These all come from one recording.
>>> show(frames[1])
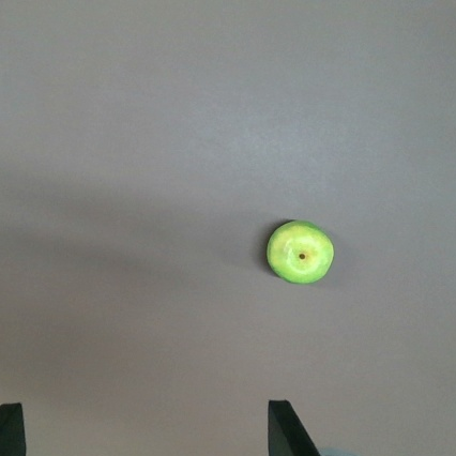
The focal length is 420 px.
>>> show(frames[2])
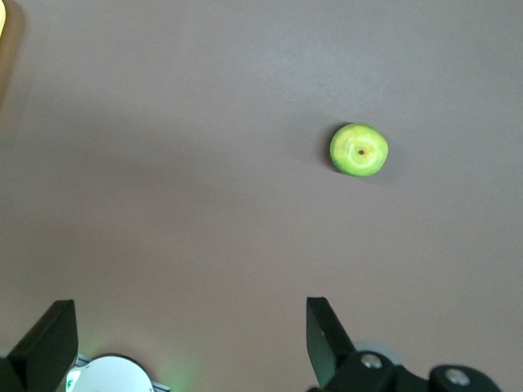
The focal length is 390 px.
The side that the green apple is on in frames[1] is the right.
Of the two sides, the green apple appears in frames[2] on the right.
